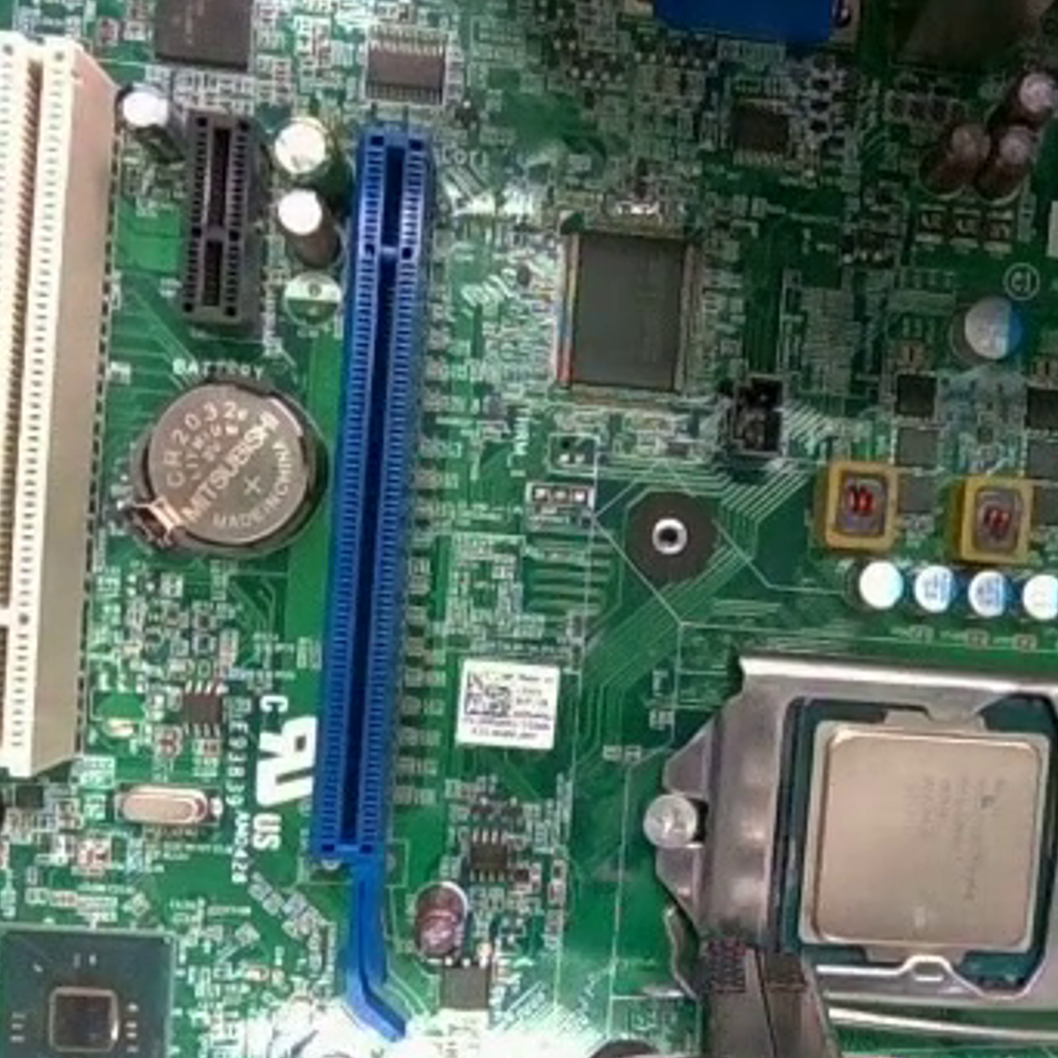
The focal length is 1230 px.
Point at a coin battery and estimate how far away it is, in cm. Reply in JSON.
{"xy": [221, 453], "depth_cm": 15.3}
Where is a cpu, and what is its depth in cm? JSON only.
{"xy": [929, 839], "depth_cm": 16.5}
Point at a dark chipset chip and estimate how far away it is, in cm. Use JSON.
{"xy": [88, 1019], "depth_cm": 15.9}
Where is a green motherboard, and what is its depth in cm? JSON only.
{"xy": [552, 508], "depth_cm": 16.3}
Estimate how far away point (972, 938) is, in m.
0.166
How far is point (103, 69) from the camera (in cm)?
15.4
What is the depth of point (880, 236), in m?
0.165
